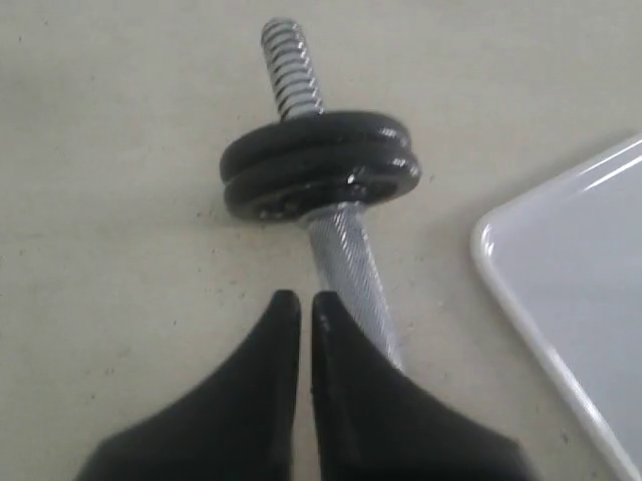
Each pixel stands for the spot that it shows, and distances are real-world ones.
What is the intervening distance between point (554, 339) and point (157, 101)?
24.6cm

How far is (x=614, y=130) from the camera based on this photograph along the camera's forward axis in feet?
1.167

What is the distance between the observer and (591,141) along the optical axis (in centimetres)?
34.4

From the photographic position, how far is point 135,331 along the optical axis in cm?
21.2

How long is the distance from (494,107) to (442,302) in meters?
0.149

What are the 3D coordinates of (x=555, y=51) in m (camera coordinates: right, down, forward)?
(0.179, -0.127, 0.379)

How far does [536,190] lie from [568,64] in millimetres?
129

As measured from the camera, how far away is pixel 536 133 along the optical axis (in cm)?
33.3

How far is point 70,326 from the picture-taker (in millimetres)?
207

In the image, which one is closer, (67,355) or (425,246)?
(67,355)

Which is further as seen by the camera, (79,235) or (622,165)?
(622,165)

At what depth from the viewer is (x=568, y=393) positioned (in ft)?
0.833

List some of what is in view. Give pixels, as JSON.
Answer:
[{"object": "matching disc", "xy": [321, 191]}, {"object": "black plate", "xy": [320, 135]}]

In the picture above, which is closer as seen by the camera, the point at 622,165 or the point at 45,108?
the point at 45,108

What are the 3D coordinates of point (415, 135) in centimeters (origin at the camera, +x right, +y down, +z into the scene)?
(5.9, -5.1, 30.3)

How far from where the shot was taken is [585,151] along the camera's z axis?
1.109 feet

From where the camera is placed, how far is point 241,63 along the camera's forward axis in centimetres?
29.1

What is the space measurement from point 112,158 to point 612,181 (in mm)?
309
